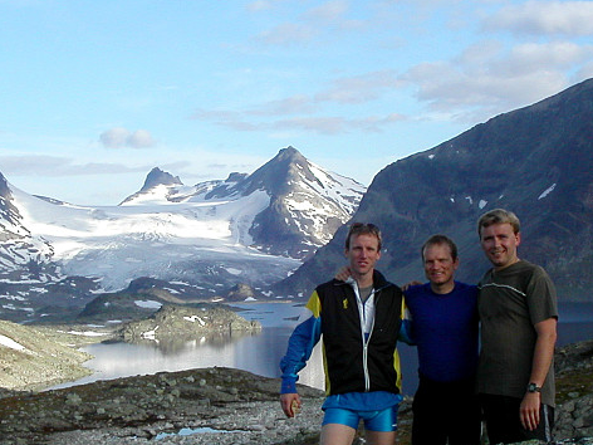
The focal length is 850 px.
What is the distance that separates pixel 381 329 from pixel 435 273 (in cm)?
77

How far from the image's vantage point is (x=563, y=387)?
23.4 metres

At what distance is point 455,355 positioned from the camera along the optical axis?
27.1 ft

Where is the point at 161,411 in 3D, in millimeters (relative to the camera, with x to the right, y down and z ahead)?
(-7249, 10218, 45472)

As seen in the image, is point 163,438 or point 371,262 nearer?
point 371,262

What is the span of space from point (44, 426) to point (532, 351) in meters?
35.6

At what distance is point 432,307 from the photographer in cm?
839

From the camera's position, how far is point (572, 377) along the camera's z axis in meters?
24.7

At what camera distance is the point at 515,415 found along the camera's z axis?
7.91 meters

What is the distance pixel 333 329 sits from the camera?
8414mm

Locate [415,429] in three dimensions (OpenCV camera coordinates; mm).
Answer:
(1212, 2116, 8564)

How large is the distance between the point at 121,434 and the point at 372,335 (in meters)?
32.0

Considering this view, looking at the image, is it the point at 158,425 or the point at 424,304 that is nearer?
the point at 424,304

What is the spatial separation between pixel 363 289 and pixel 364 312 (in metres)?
0.25

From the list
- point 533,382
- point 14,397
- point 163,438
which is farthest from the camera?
point 14,397

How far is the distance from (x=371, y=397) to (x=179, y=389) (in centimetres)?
4399

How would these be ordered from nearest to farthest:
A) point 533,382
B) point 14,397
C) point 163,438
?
point 533,382
point 163,438
point 14,397

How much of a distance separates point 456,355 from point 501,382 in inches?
22.1

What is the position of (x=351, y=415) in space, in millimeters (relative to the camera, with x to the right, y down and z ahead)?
(549, 1940, 8431)

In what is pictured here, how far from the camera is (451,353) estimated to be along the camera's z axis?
27.1 ft

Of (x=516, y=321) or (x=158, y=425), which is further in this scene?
(x=158, y=425)

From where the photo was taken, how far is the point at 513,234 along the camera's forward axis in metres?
8.33

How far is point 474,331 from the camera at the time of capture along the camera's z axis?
828 cm
